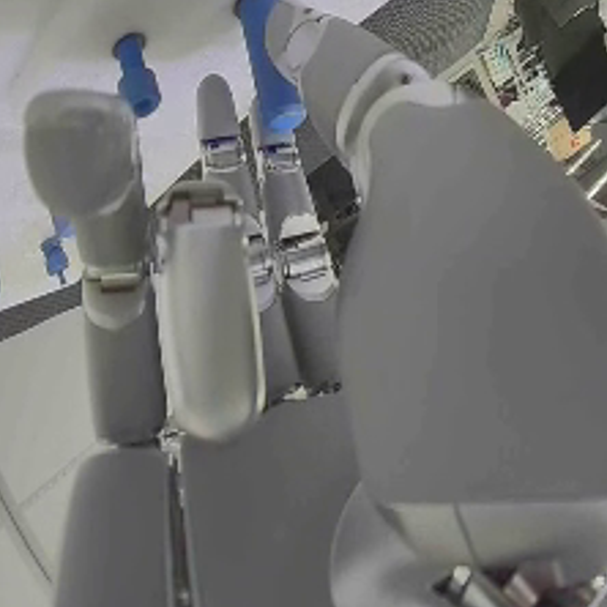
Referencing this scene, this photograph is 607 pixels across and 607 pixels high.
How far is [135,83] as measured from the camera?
0.10 meters

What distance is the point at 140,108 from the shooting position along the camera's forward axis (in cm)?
10.5

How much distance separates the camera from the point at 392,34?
23.8cm

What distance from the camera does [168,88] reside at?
14.3 centimetres

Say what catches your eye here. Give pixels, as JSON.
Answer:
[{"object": "blue peg", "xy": [266, 58]}]

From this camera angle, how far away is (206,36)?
0.12 m

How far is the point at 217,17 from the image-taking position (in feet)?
0.38
